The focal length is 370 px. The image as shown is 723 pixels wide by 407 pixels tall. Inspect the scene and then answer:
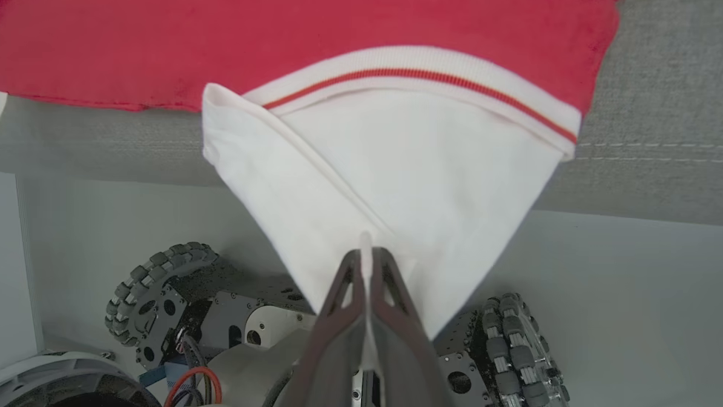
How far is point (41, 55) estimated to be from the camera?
0.239m

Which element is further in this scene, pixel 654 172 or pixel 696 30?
pixel 654 172

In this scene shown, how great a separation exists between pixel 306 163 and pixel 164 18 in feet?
0.454

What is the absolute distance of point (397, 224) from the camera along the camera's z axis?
0.435 feet

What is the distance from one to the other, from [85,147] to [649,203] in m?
0.358

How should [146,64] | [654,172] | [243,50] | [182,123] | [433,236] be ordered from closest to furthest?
[433,236] → [654,172] → [243,50] → [146,64] → [182,123]

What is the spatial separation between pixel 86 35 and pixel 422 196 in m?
0.238

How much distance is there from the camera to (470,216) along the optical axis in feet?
0.431

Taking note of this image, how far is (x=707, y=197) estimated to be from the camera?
0.512 feet

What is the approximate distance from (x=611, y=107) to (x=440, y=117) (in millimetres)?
78

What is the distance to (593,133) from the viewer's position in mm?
161

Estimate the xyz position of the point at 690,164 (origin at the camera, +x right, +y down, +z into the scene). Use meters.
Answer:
(0.137, -0.016, 0.153)

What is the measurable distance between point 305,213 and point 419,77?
6.6 cm

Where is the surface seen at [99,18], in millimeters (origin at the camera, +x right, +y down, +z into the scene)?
(-160, -113, 218)

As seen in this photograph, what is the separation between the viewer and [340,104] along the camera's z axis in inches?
5.72

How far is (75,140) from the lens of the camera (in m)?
0.270

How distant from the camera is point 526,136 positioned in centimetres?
13.4

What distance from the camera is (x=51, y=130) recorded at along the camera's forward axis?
0.904ft

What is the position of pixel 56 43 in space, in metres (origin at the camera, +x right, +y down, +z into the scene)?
(-0.202, -0.107, 0.234)

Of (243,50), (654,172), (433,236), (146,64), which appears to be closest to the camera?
(433,236)

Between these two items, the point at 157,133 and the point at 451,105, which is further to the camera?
the point at 157,133

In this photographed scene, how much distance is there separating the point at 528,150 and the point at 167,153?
222mm

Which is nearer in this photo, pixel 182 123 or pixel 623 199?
pixel 623 199
